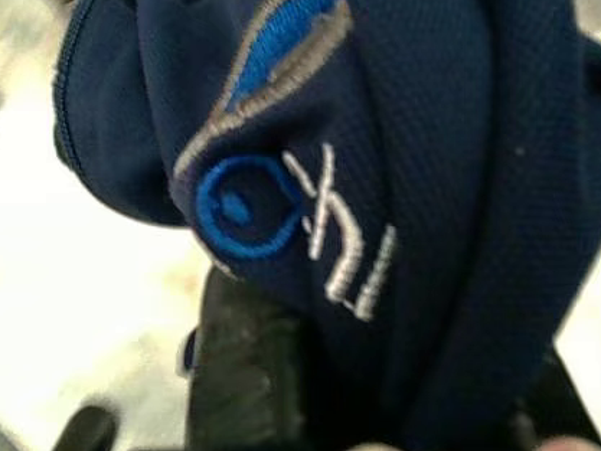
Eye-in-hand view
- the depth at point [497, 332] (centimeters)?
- 7 cm
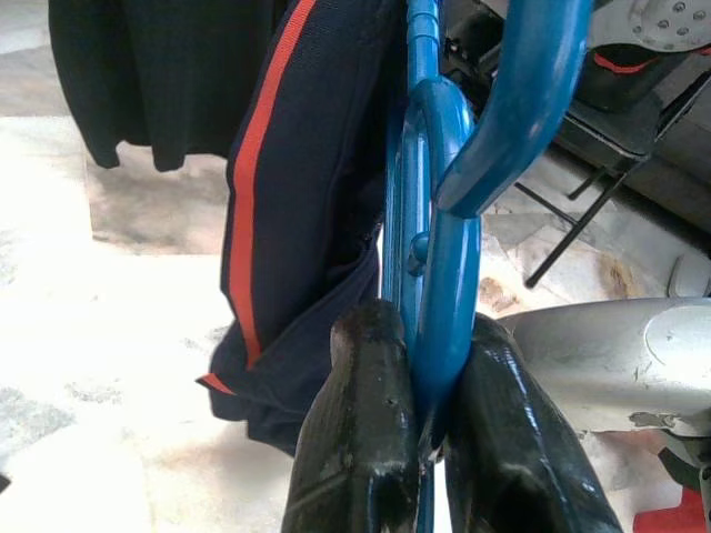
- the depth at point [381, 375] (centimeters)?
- 7 cm
